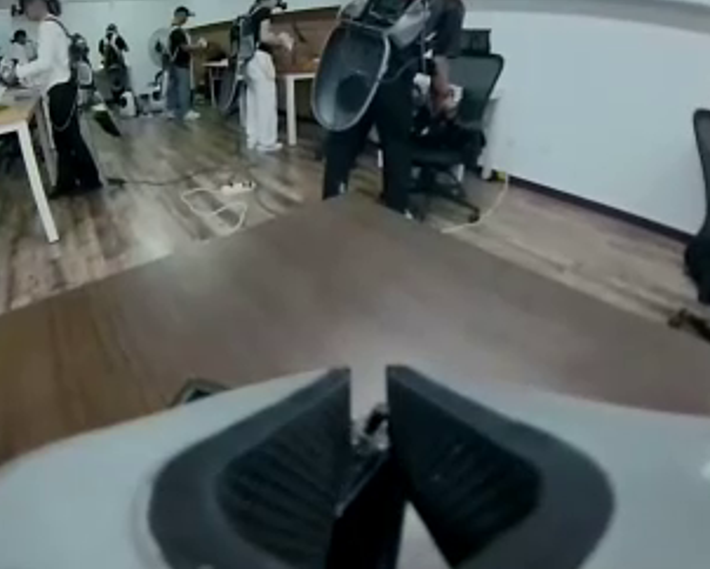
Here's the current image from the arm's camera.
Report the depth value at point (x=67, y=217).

195 centimeters.

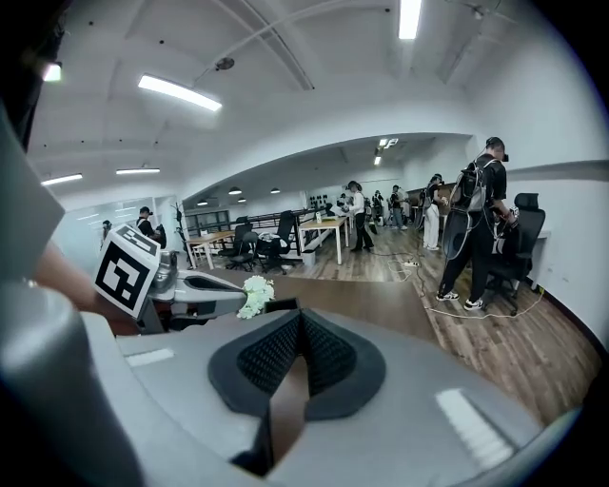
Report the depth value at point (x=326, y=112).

200 centimeters.

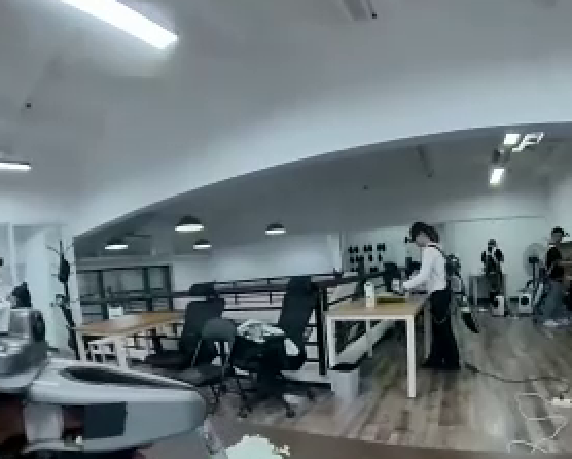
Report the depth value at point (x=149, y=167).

397 centimeters.

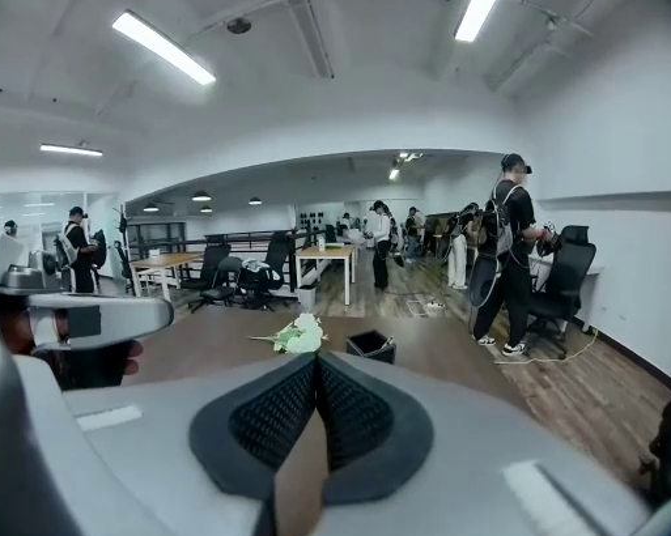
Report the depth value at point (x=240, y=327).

76 centimeters.

